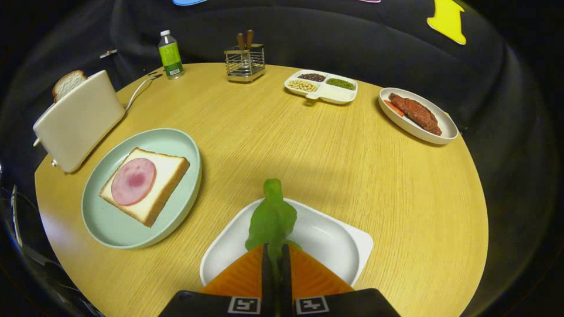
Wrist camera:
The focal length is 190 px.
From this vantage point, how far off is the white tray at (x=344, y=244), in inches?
6.8in

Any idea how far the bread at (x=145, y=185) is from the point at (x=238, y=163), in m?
0.130m

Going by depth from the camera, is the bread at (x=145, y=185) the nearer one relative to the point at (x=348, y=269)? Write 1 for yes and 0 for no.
0

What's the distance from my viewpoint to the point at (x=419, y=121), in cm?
32.0cm

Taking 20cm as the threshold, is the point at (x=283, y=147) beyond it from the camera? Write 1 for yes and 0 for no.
1

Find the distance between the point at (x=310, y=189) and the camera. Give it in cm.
22.9cm

